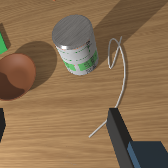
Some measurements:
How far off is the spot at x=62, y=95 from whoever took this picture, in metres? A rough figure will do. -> 0.43 metres
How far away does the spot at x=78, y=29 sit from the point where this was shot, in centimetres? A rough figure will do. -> 36 centimetres
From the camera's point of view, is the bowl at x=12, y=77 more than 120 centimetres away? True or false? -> false
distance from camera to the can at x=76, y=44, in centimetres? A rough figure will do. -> 34 centimetres
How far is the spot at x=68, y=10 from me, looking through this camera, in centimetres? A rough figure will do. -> 52 centimetres
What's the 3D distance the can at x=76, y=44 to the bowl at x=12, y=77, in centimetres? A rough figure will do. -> 21 centimetres
